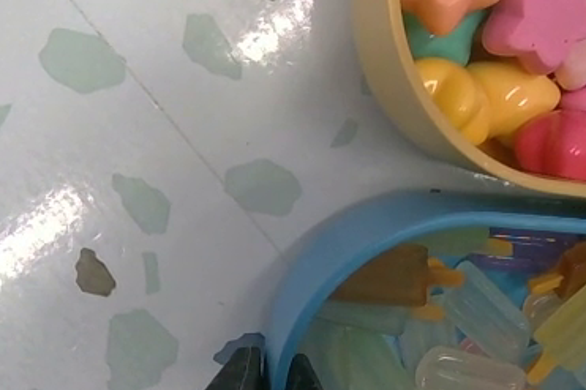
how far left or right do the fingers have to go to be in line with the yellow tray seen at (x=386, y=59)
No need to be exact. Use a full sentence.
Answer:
The left/right gap between the gripper fingers and the yellow tray seen at (x=386, y=59) measures 2 centimeters right.
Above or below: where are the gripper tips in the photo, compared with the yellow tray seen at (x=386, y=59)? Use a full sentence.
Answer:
The gripper tips appear below the yellow tray seen at (x=386, y=59) in the photo.
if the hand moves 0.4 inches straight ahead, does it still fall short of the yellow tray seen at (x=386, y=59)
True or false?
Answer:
True.
